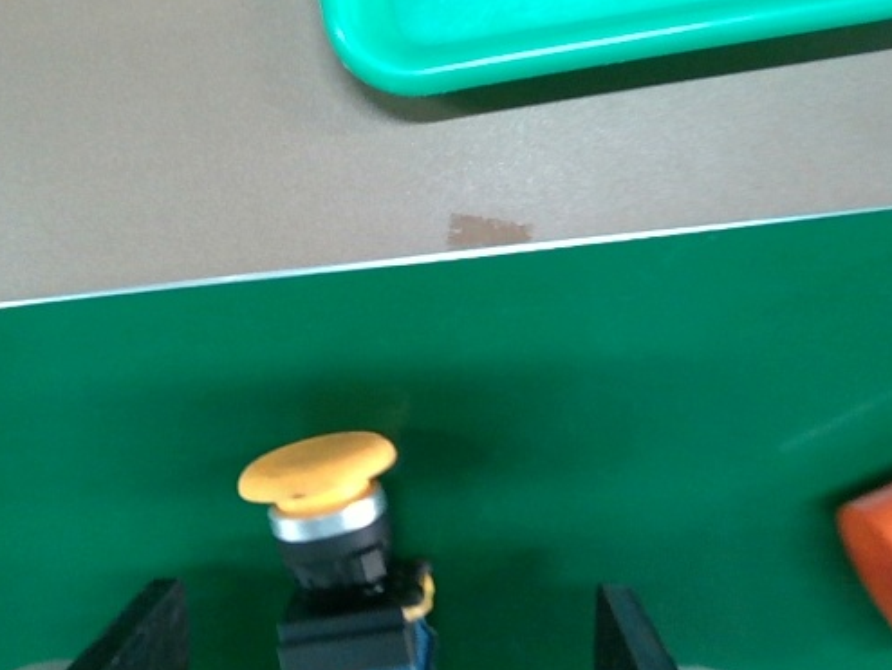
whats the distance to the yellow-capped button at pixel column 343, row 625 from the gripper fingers 1.3cm.
